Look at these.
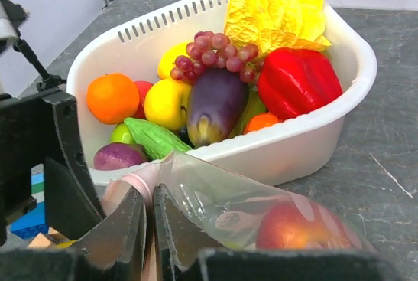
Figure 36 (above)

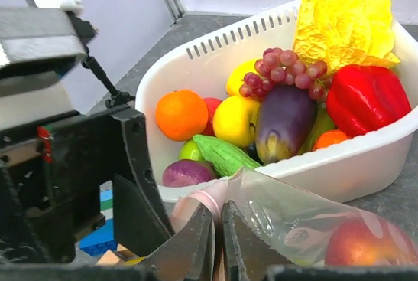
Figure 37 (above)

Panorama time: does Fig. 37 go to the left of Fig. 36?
yes
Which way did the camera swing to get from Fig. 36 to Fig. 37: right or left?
left
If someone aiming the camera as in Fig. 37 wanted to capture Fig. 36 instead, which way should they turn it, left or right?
right
